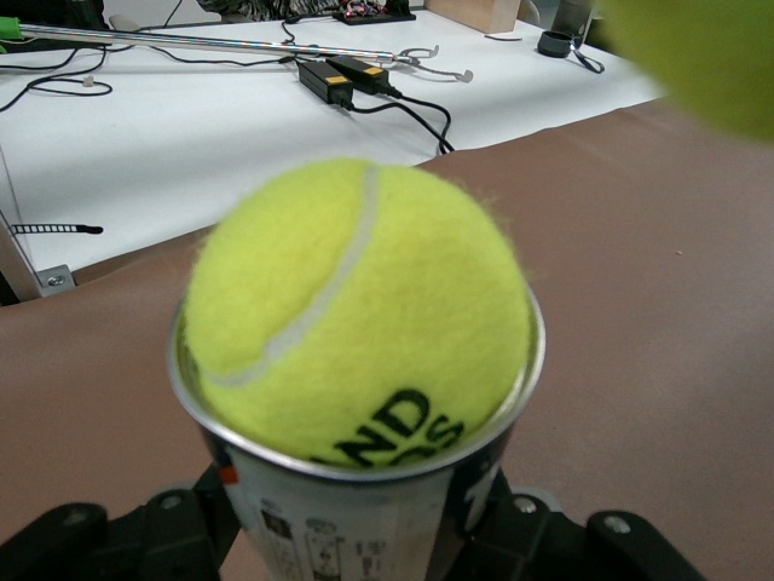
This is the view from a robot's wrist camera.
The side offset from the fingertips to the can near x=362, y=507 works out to 5 mm to the right.
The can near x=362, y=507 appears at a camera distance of 83 mm.
